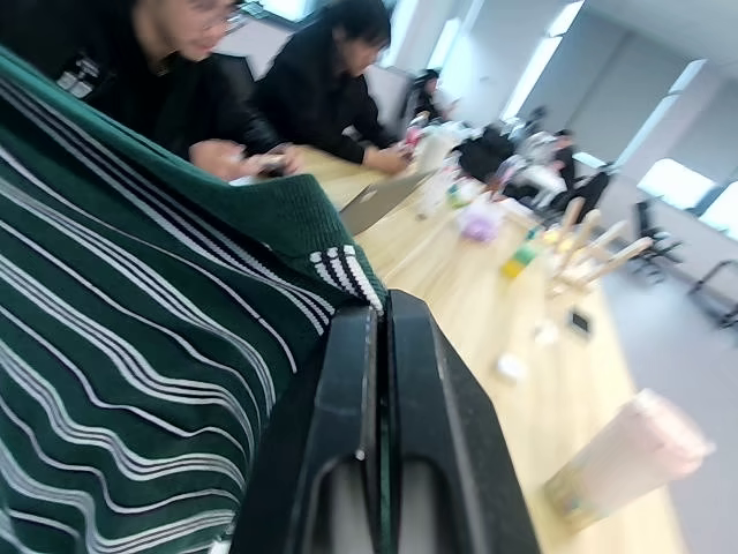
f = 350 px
dist the spot at pixel [348, 332] to the spot at pixel [477, 407] (cm) = 2.8
the spot at pixel [445, 369] camera range (cm) = 6.5
the spot at pixel [196, 216] to the spot at pixel [256, 282] dist (cm) = 2.2
the spot at pixel [198, 299] to the spot at pixel [445, 369] dist (cm) = 8.2
shallower of the spot at pixel [256, 282] and the spot at pixel [477, 407] = spot at pixel [477, 407]
farthest of the spot at pixel [196, 216] and the spot at pixel [198, 299] = spot at pixel [198, 299]
distance camera to the spot at pixel [233, 210] (cm) = 8.0
